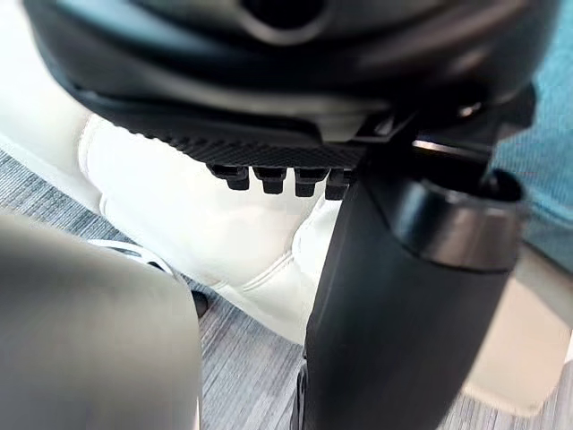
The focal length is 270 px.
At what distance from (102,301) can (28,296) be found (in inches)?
1.07

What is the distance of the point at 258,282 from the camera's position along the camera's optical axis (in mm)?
268

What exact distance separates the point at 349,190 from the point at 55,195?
0.701 metres

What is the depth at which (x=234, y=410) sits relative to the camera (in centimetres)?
57.5

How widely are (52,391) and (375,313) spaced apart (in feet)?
0.345

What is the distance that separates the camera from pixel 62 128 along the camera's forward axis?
0.242 m

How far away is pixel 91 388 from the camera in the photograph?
0.096 metres

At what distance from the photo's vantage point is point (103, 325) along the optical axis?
0.109 meters

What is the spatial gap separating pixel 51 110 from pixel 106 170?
61mm

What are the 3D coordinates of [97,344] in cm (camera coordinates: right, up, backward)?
(-7.8, -4.4, -10.4)

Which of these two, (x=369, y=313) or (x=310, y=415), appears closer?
(x=369, y=313)

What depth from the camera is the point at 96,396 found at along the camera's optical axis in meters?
0.097

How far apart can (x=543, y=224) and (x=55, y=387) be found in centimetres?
27.2

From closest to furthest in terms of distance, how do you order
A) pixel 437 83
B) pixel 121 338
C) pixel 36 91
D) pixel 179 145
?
pixel 437 83 → pixel 179 145 → pixel 121 338 → pixel 36 91

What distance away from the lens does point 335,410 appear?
6.8 centimetres

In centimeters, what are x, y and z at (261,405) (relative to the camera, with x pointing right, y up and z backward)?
(-7.9, -39.1, -59.9)

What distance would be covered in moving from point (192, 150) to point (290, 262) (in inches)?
7.25

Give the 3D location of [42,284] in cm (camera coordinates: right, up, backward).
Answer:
(-9.1, -1.9, -9.5)

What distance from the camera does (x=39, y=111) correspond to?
0.233 meters

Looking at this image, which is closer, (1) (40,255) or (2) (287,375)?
(1) (40,255)

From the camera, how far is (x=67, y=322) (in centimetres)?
9.7

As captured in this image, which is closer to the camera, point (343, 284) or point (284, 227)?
point (343, 284)

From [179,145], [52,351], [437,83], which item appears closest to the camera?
[437,83]
